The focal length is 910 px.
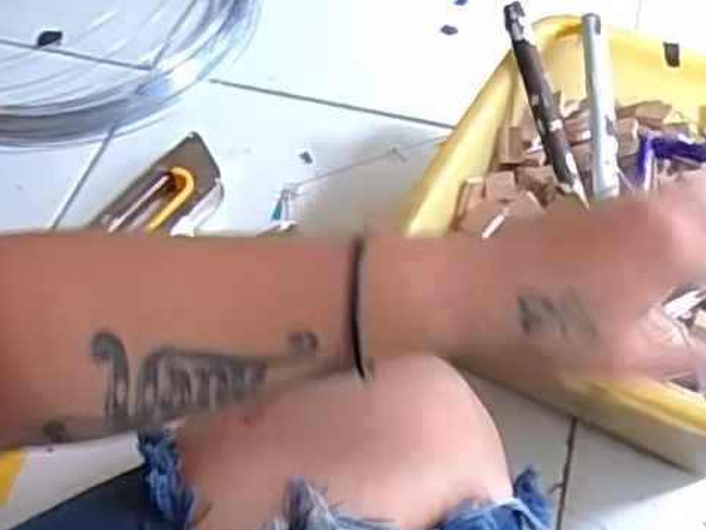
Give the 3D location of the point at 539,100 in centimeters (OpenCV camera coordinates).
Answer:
(12.4, -10.9, 59.8)

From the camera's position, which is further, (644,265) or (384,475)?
(384,475)

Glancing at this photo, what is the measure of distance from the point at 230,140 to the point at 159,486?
38.8cm

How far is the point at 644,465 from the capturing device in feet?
1.899

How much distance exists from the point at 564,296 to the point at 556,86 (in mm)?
358

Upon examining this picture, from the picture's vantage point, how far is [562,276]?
0.346m

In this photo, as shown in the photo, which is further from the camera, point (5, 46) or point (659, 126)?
point (5, 46)

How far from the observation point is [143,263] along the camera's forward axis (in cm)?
35.3

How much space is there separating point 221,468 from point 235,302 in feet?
0.323

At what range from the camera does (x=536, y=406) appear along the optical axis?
58.6 cm

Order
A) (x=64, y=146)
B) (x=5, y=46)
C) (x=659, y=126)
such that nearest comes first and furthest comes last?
1. (x=659, y=126)
2. (x=64, y=146)
3. (x=5, y=46)

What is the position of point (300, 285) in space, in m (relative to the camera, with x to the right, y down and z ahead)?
(-0.020, 0.008, 0.353)

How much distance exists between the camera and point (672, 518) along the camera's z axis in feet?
1.833

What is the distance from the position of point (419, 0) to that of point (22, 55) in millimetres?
384

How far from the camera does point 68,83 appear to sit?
2.565 feet

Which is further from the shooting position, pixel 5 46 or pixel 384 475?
pixel 5 46

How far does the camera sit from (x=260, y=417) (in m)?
0.429

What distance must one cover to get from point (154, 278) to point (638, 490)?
36.5 cm

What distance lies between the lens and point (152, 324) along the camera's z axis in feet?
1.129

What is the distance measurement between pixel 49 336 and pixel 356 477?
0.145 m

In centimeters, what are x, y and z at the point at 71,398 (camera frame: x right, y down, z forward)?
(-10.1, 4.8, 34.0)

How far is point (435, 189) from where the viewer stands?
572 mm

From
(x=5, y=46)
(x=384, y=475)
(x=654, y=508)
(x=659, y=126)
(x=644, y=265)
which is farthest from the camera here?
(x=5, y=46)
